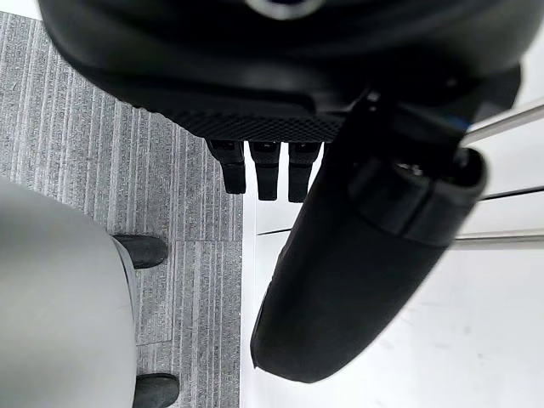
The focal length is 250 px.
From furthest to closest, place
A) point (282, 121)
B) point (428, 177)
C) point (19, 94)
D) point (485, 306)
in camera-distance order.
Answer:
point (19, 94), point (485, 306), point (282, 121), point (428, 177)

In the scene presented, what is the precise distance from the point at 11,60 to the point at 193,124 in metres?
0.704

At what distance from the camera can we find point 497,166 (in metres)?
0.152

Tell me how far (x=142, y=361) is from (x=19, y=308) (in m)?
0.474

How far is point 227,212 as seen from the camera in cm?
61.9

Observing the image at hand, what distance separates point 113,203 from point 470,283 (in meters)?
0.597

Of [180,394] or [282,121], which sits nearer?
[282,121]

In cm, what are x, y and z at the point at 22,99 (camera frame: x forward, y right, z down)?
(47.5, -50.7, -22.7)

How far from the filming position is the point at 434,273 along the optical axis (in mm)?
185

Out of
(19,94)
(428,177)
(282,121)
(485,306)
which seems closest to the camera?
(428,177)

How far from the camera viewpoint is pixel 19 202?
6.55 inches

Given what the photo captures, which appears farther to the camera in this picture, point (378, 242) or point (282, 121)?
point (282, 121)

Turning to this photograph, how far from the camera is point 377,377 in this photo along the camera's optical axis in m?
0.228

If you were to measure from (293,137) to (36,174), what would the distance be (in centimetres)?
61.7

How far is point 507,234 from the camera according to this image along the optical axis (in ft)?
0.474

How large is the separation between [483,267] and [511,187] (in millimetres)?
50

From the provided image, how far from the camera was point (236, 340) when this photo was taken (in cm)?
59.6

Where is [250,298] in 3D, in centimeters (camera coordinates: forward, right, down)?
(55.9, -7.6, 18.2)

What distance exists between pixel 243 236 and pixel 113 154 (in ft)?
1.075

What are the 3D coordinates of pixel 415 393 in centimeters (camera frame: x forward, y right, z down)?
(19.5, 10.1, 13.6)

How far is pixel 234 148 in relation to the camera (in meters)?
0.119

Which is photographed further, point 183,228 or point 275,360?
point 183,228

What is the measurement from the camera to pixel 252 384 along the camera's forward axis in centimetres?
52.3
